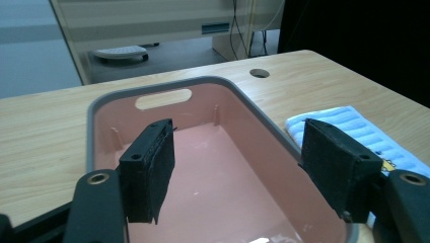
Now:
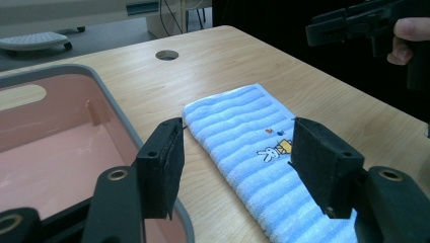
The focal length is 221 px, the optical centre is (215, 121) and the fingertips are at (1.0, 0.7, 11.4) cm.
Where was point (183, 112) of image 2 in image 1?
[286, 124]
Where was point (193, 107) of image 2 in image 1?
[296, 120]
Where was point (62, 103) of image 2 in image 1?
[198, 105]
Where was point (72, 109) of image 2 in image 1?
[203, 111]
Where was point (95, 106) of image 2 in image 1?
[221, 110]
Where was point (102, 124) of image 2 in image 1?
[221, 125]
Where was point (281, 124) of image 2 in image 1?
[378, 144]
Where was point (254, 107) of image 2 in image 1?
[349, 127]
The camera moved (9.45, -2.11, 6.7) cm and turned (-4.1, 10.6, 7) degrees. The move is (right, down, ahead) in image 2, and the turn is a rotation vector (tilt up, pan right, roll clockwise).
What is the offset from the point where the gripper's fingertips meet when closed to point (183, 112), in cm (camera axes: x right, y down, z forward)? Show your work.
Same point in image 1: (286, 124)
Lens distortion: small
With the camera's turn undone = (286, 124) rotated by (4.1, -10.6, -7) degrees = (242, 102)
Parallax in x = 242 - 183 = 59 px
Pixels from centre = 242 - 215 = 27 px
Depth = (focal length * move right - pixels from centre * move ahead) / parallax = (221 * 9.45 - 27 * 6.7) / 59 = (2088.45 - 180.9) / 59 = 1907.55 / 59 = 32.3 cm
Right of the camera = (x - centre x) * depth / focal length = (183 - 215) * 32.3 / 221 = -4.7 cm
Down from the camera = (y - centre y) * depth / focal length = (112 - 121) * 32.3 / 221 = -1.3 cm
From the fingertips = (right, down, depth) - fingertips = (-4.7, -1.3, 32.3) - (1.0, 0.7, 11.4) = (-5.7, -2.0, 20.9) cm
Would closing now pinch that exact spot? no
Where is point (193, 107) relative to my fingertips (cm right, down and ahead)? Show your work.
Same point in image 1: (296, 120)
Lens distortion: small
With the camera's turn undone = (296, 120) rotated by (4.1, -10.6, -7) degrees = (251, 98)
Parallax in x = 251 - 193 = 58 px
Pixels from centre = 251 - 215 = 36 px
Depth = (focal length * move right - pixels from centre * move ahead) / parallax = (221 * 9.45 - 36 * 6.7) / 58 = (2088.45 - 241.2) / 58 = 1847.25 / 58 = 31.8 cm
Right of the camera = (x - centre x) * depth / focal length = (193 - 215) * 31.8 / 221 = -3.2 cm
Down from the camera = (y - centre y) * depth / focal length = (107 - 121) * 31.8 / 221 = -2.0 cm
From the fingertips = (right, down, depth) - fingertips = (-3.2, -2.0, 31.8) - (1.0, 0.7, 11.4) = (-4.2, -2.7, 20.4) cm
Would closing now pinch that exact spot? no
